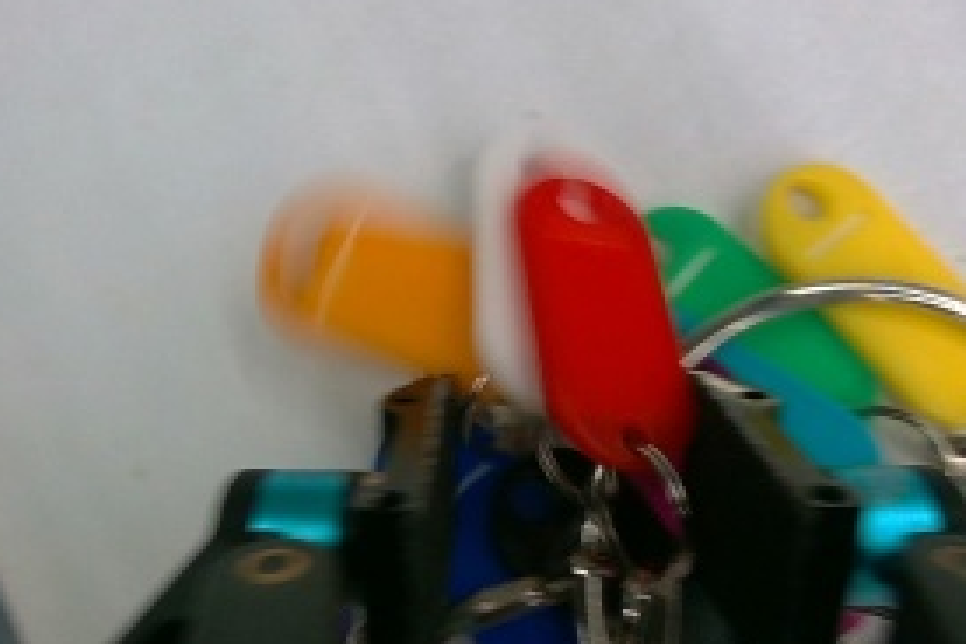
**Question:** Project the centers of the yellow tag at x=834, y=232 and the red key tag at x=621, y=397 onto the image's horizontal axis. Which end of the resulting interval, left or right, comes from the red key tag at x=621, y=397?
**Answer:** left

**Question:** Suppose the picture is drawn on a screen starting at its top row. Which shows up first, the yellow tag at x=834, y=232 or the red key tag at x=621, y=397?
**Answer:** the yellow tag

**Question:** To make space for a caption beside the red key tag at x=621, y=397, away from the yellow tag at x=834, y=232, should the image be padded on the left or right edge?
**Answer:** left

